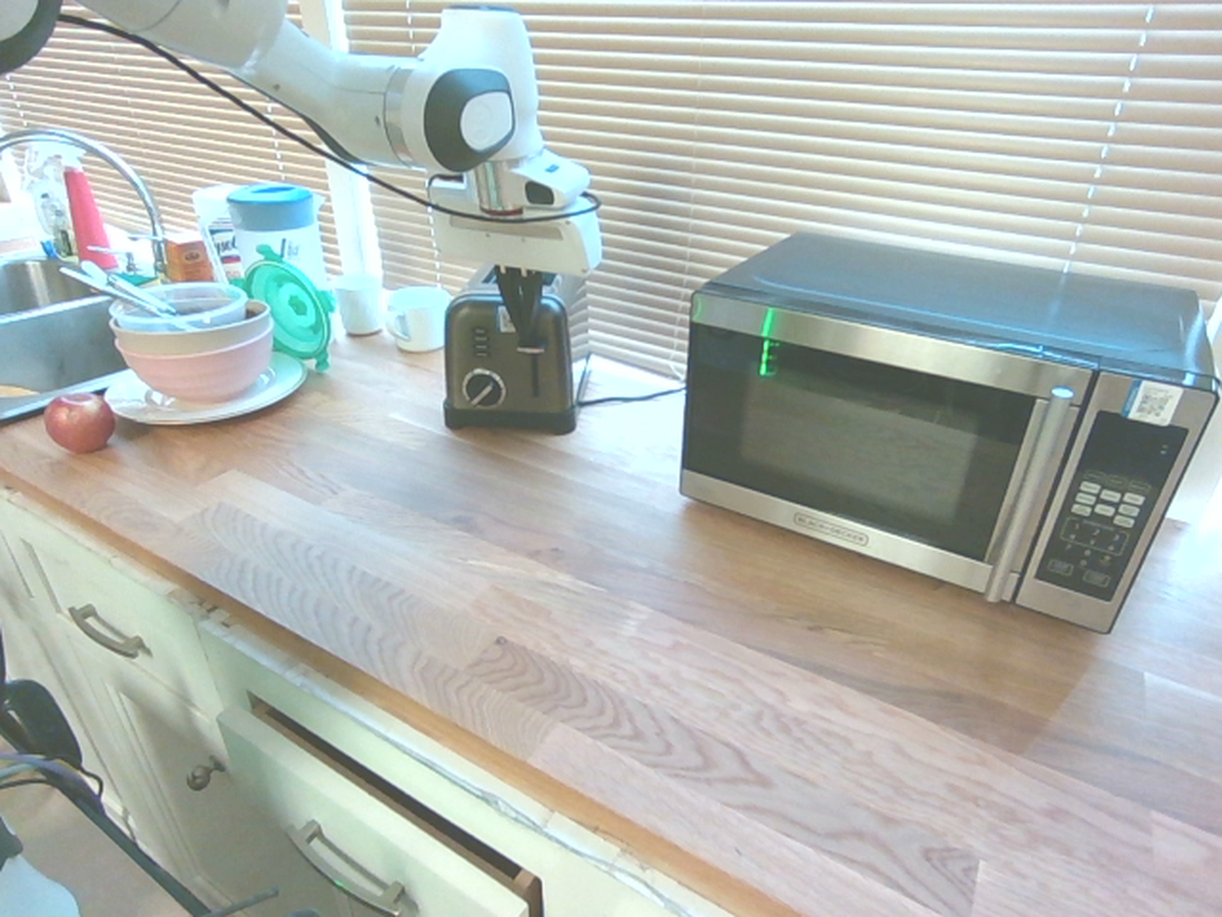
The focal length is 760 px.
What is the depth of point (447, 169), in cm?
67.0
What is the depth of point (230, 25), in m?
0.463
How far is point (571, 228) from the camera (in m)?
0.768
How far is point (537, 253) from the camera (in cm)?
80.9
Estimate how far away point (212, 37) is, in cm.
46.5
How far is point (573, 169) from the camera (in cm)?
76.6
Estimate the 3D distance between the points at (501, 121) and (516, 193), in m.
0.087
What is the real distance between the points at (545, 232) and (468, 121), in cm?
16.3
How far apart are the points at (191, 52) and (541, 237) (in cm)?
37.2
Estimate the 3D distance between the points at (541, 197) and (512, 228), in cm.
6.9
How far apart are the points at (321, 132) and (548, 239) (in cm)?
23.4
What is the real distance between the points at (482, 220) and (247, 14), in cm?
36.4
